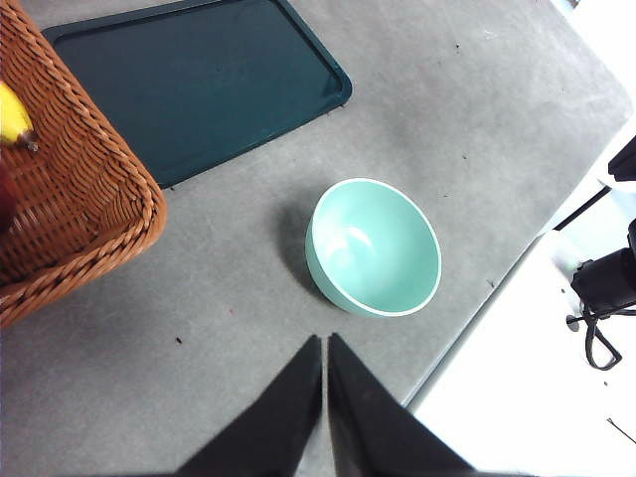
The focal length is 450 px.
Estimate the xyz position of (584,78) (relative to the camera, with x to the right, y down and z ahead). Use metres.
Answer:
(0.442, -0.275, 0.772)

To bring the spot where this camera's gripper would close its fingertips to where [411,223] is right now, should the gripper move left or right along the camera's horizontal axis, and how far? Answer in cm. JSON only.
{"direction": "right", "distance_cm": 7.6}

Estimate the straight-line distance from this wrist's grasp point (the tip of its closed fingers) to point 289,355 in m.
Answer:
0.237

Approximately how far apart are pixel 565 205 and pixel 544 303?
0.170 meters

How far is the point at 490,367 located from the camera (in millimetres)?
428

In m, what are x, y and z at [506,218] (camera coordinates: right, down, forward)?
(0.212, -0.025, 0.530)

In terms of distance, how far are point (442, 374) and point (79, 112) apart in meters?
0.350

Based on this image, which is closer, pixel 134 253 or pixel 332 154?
pixel 134 253

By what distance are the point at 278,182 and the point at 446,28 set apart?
15.76 inches

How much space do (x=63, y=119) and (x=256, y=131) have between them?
16.2 cm

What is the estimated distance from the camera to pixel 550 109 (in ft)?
2.221

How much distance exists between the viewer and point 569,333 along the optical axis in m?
0.493

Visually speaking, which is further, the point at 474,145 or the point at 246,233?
the point at 474,145

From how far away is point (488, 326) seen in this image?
1.471ft

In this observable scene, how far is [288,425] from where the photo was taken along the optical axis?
7.8 cm

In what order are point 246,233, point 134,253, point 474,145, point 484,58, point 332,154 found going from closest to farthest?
point 134,253 < point 246,233 < point 332,154 < point 474,145 < point 484,58

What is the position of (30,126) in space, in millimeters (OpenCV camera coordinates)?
(-191, -73, 293)

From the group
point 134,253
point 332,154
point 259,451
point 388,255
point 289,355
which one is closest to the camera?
point 259,451

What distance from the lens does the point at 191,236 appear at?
0.355 metres

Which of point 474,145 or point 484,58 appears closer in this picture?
point 474,145

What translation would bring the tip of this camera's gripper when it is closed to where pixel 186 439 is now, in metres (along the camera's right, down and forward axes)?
(-0.092, 0.102, 0.174)

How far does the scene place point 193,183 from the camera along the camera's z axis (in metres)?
0.373

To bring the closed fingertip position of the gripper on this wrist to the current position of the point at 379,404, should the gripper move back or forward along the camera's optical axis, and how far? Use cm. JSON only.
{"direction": "back", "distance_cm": 3.9}

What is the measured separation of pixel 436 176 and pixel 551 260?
17.0 centimetres

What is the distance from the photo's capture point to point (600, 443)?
44.9 cm

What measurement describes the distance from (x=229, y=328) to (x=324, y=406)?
91 mm

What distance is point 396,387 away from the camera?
37.9 centimetres
